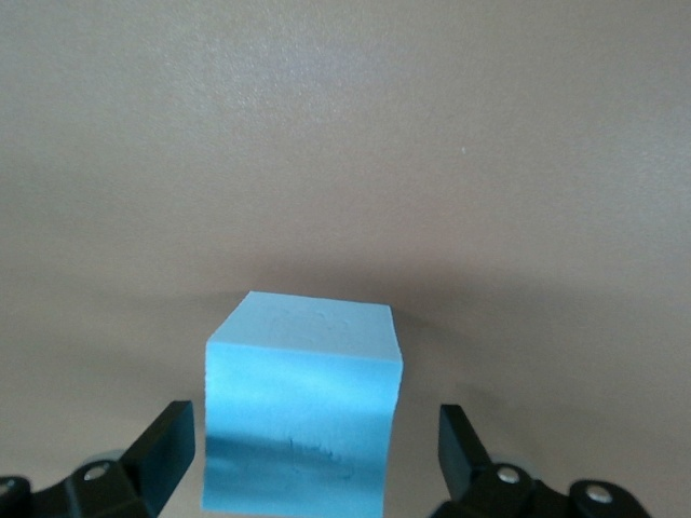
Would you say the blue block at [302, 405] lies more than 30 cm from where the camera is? Nope
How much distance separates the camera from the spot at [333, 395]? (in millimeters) 125 mm
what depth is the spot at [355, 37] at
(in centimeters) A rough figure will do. 16 cm
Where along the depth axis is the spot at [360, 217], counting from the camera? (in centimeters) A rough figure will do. 18 cm
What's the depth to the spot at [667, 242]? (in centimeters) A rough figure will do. 18 cm
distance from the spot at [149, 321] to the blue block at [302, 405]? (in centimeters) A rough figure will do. 10 cm
